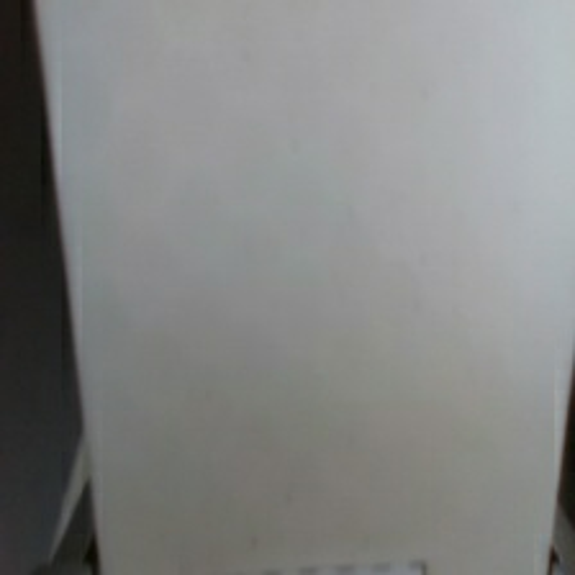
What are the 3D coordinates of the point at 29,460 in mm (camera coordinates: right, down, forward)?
(-138, 53, 214)

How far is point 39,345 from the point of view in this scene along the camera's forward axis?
0.673ft

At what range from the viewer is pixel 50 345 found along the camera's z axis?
206 mm

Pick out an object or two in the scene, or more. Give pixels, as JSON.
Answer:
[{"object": "cabinet", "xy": [309, 257]}]

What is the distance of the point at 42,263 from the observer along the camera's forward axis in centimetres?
19.9

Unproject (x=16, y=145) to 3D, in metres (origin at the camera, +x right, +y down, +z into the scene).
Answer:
(-0.127, -0.036, 0.187)

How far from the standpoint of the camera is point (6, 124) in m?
0.185

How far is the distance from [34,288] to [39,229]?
0.69 inches

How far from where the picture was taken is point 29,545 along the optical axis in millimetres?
223

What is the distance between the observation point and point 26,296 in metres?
0.200

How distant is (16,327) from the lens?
202mm

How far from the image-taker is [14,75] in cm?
18.1
